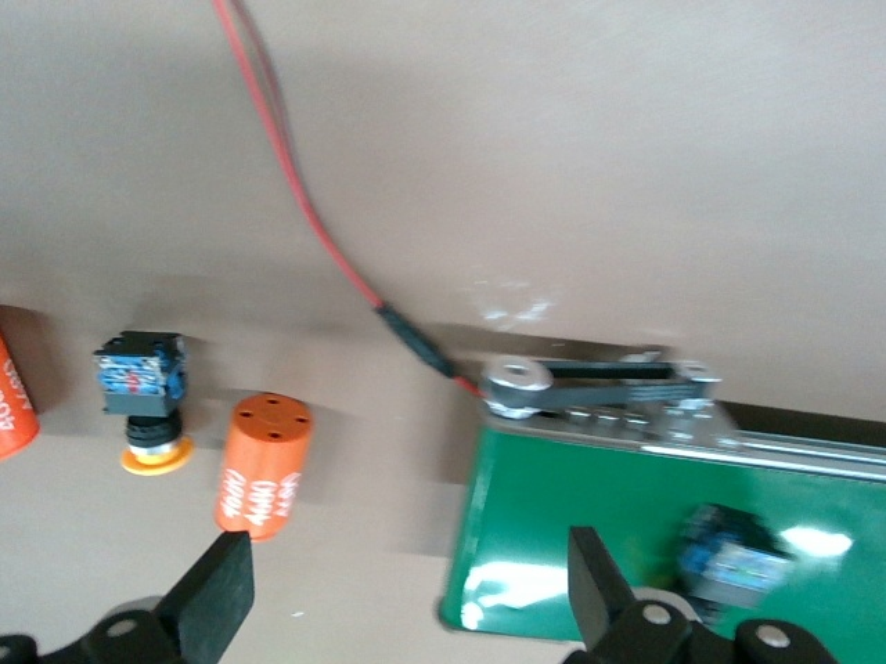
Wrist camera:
<question>Robot, how far forward along the gripper's axis is the orange cylinder from your fingertips? (in centimetres)</question>
<answer>13.0 cm.</answer>
<question>You're trying to reach the orange cylinder. Move left or right?</question>
<answer>Left.</answer>
